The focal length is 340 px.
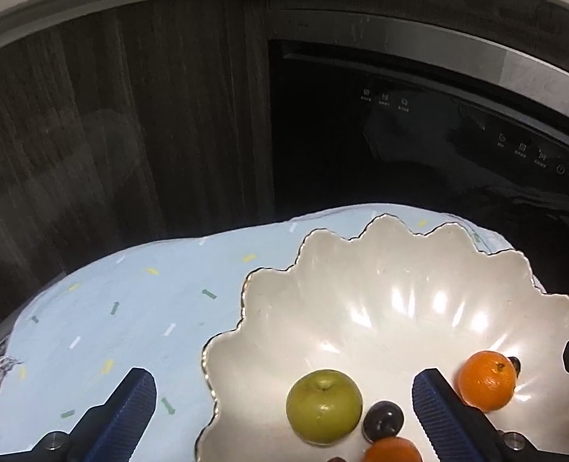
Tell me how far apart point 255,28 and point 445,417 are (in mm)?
551

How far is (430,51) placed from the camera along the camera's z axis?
13.10 inches

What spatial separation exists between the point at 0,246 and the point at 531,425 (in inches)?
22.08

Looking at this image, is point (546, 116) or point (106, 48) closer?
point (546, 116)

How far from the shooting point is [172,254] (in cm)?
34.2

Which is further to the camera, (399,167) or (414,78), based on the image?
(399,167)

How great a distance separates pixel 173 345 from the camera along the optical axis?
255 mm

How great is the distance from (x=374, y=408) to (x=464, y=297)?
127 mm

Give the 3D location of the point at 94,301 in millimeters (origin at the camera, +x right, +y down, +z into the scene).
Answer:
(-190, 65, 291)

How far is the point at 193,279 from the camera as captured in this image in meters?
0.313

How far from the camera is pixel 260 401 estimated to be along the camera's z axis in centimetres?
19.5

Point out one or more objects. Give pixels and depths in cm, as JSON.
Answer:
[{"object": "pale blue cloth", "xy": [134, 312], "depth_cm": 28.2}, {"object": "scalloped white bowl", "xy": [397, 256], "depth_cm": 26.4}, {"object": "green apple", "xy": [324, 406], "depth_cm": 17.1}]

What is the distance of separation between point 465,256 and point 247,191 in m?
0.475

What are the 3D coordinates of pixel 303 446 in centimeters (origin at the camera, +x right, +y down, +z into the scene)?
(1.3, 13.8, 18.4)

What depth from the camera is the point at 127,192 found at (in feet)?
1.436

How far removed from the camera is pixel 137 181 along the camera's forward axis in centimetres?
44.5

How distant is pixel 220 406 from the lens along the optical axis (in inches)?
6.50
